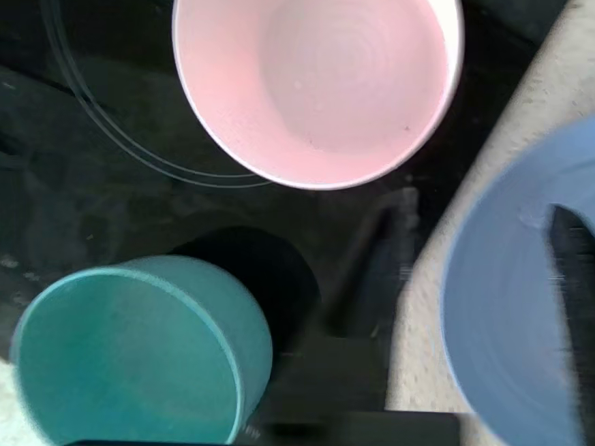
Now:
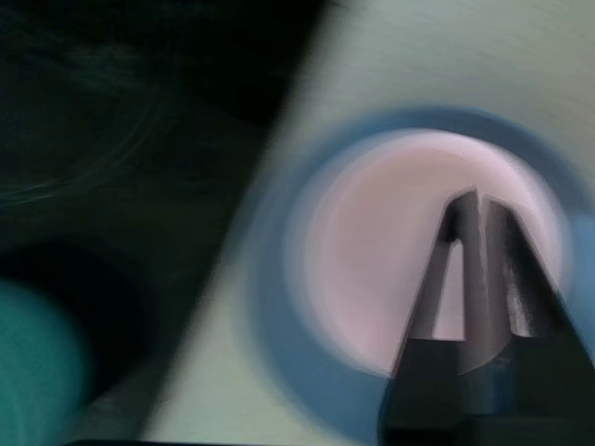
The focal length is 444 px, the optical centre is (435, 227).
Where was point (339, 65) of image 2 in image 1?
[564, 56]
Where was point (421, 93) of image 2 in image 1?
out of view
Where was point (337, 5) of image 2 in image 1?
out of view
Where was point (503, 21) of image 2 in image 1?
out of view
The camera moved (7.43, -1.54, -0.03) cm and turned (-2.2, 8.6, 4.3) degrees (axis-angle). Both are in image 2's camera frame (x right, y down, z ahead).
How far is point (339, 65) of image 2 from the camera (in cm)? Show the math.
Match in image 1: (564, 56)
Lens distortion: small
With the camera's turn undone = (564, 56) rotated by (2.2, -8.6, -4.3) degrees = (482, 35)
Shift in x = 482 - 339 = 143 px
Pixels from centre = 482 - 435 = 47 px
Depth = (focal length * move right - pixels from centre * move ahead) / shift = (444 * 7.43 - 47 * (-0.03)) / 143 = (3298.92 - (-1.41)) / 143 = 3300.33 / 143 = 23.1 cm
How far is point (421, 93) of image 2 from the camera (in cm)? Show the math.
Match in image 1: out of view, so can't triangulate
Depth ~ 23.8 cm
